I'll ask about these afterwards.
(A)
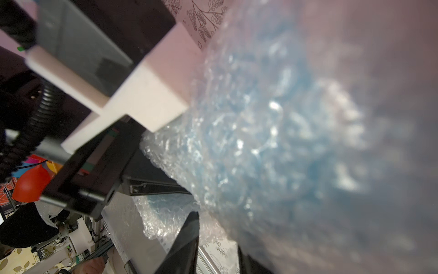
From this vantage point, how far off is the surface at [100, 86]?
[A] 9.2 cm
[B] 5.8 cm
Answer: [B] 5.8 cm
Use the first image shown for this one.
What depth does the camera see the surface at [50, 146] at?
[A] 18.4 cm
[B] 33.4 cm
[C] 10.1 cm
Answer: [C] 10.1 cm
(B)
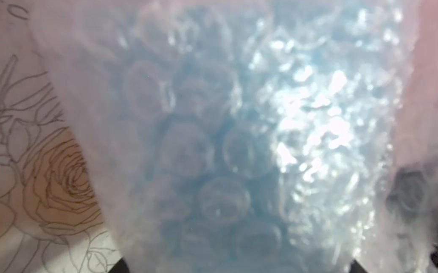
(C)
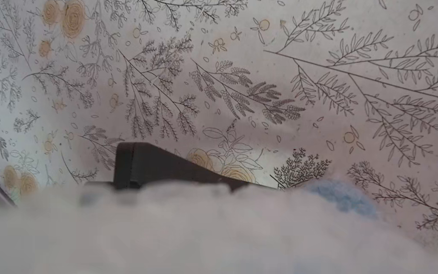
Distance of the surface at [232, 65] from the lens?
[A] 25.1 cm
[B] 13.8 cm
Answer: [A] 25.1 cm
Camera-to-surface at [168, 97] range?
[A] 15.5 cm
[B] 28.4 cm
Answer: [B] 28.4 cm
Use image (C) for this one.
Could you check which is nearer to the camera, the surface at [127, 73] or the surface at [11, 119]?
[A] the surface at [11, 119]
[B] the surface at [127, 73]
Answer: [B] the surface at [127, 73]
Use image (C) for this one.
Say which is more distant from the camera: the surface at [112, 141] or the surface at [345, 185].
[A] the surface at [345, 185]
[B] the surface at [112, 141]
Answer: [B] the surface at [112, 141]
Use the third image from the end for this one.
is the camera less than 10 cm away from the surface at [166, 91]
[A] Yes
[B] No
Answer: [A] Yes
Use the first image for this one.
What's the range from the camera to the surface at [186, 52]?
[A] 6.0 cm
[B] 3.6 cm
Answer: [A] 6.0 cm
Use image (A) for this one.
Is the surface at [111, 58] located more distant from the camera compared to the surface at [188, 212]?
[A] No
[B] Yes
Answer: [A] No
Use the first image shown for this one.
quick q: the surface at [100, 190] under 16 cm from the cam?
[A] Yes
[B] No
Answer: [A] Yes
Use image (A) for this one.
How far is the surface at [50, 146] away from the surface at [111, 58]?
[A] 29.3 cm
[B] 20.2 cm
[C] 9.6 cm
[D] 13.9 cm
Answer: [C] 9.6 cm
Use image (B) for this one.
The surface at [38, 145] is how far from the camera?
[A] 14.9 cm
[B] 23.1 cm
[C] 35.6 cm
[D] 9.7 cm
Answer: [D] 9.7 cm
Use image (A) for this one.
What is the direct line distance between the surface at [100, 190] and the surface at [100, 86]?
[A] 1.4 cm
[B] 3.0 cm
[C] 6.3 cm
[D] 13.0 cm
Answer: [C] 6.3 cm
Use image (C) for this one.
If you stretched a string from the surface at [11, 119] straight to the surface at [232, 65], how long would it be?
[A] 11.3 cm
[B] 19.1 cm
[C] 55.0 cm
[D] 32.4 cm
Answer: [D] 32.4 cm
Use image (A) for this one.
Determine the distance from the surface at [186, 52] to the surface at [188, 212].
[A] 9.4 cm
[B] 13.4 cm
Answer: [B] 13.4 cm
